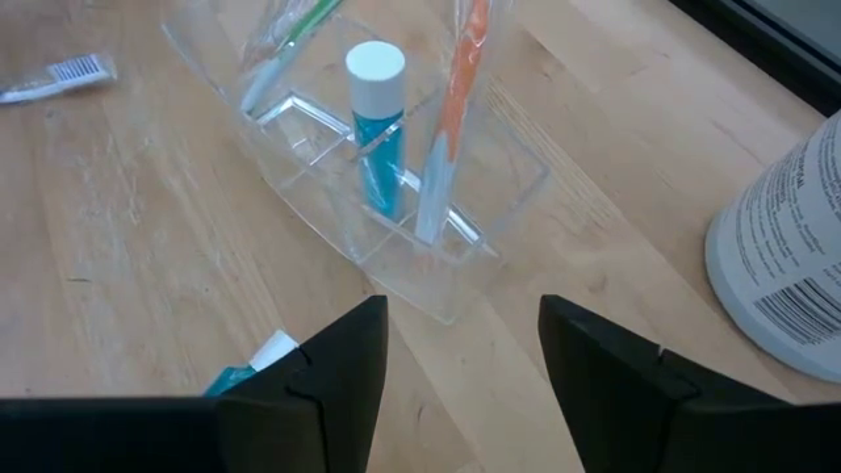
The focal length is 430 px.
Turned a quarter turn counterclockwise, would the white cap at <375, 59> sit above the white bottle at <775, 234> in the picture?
no
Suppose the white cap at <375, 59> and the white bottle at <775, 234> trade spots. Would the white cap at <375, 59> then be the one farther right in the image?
yes
